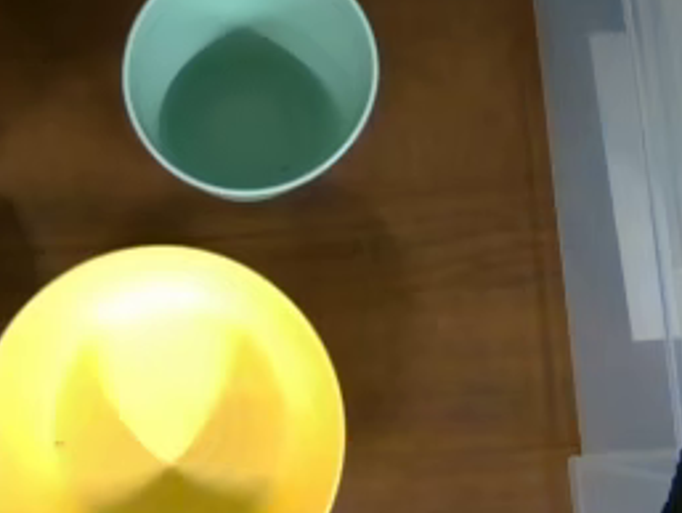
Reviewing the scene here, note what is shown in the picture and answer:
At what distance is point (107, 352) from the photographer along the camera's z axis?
12.67 inches

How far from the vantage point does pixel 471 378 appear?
342 mm

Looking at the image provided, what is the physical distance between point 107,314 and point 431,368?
125mm

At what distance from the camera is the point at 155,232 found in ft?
1.088

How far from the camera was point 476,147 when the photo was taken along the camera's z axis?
35.0 centimetres

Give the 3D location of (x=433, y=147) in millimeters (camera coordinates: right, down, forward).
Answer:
(37, -44, 348)

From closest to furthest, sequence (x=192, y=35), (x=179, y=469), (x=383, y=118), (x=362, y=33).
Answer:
(x=362, y=33), (x=192, y=35), (x=179, y=469), (x=383, y=118)

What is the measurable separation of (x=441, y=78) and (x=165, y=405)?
0.169 metres

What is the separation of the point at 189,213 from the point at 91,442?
92mm

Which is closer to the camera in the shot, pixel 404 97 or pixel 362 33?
pixel 362 33

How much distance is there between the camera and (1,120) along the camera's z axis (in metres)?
0.327

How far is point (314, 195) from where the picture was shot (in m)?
0.341

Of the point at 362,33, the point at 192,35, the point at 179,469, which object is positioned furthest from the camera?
the point at 179,469

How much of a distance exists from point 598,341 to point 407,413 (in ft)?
0.249

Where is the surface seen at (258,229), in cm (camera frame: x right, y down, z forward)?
(-3.3, -1.1, 33.7)

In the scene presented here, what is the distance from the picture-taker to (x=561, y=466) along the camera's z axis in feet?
1.126

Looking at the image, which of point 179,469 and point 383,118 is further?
point 383,118

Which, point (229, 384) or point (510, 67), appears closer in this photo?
point (229, 384)

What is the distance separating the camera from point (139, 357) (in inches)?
12.74

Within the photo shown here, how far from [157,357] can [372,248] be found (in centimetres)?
9.2

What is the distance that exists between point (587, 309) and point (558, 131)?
0.072 metres

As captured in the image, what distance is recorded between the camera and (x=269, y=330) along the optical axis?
0.315m

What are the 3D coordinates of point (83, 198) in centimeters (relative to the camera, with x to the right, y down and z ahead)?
(-10.1, -2.3, 32.9)
